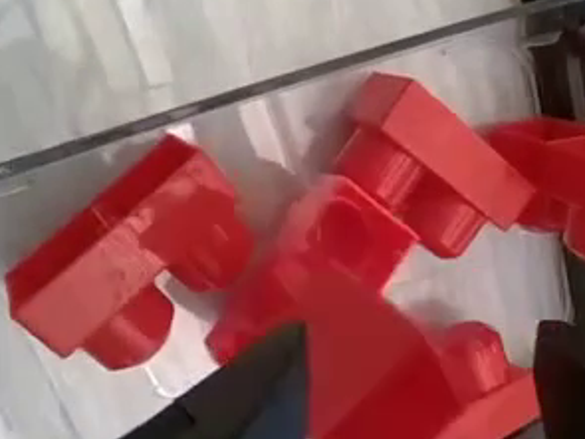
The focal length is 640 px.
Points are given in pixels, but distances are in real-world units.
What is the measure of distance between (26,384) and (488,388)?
16.2 centimetres

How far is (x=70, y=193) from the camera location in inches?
7.99

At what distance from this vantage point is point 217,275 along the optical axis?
0.191 metres

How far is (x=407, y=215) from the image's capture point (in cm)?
22.4

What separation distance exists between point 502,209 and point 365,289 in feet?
0.214

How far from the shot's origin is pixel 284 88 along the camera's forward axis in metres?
0.221

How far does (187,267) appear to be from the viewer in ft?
0.617

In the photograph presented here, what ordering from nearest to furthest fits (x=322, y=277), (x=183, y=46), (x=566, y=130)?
(x=322, y=277)
(x=183, y=46)
(x=566, y=130)

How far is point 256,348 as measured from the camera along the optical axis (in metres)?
0.092

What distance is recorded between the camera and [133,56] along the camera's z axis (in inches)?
8.01

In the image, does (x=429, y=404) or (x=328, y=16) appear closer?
(x=429, y=404)

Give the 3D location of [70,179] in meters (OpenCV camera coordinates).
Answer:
(-0.066, -0.012, 0.202)

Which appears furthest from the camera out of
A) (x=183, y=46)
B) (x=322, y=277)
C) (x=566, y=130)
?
(x=566, y=130)

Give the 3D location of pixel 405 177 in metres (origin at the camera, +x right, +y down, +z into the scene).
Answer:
(0.038, -0.014, 0.211)

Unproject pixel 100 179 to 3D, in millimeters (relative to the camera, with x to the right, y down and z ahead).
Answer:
(-59, -12, 205)

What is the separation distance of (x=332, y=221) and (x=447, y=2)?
0.102 m

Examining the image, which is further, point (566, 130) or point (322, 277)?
point (566, 130)

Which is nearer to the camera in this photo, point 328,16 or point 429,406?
point 429,406

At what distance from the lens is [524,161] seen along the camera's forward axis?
0.751 ft

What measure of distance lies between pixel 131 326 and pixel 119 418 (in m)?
0.053

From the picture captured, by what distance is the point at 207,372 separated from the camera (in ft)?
0.743

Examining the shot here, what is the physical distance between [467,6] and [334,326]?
0.445ft

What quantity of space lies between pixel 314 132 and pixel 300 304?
0.229ft
